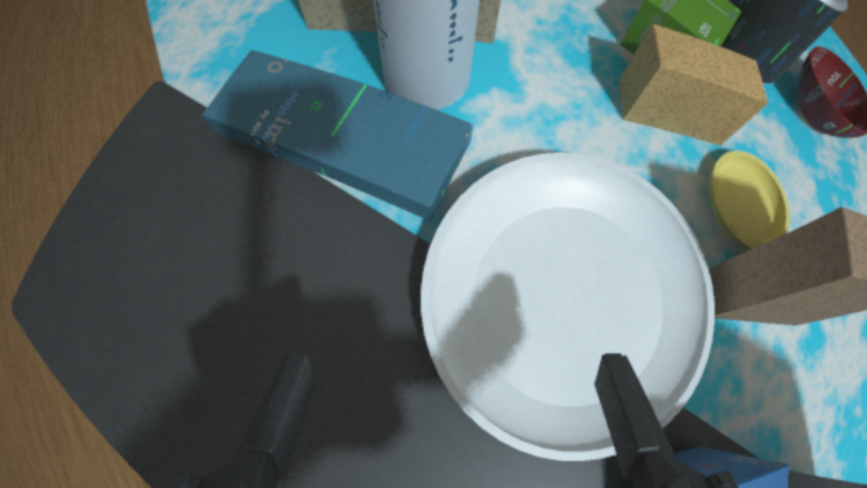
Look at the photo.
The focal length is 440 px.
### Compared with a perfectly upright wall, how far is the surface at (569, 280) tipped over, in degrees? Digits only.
90

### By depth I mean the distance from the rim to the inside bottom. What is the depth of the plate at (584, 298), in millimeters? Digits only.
16

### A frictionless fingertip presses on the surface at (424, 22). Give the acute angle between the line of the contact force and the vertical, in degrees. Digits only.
90

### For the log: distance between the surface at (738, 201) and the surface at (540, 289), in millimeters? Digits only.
160

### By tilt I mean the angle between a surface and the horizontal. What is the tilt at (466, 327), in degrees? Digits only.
23

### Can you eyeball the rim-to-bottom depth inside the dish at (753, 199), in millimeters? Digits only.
10

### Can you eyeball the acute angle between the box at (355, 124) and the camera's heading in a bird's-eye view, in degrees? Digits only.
65

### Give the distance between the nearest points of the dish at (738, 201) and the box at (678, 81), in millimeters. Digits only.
10

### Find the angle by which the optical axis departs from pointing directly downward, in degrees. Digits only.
17

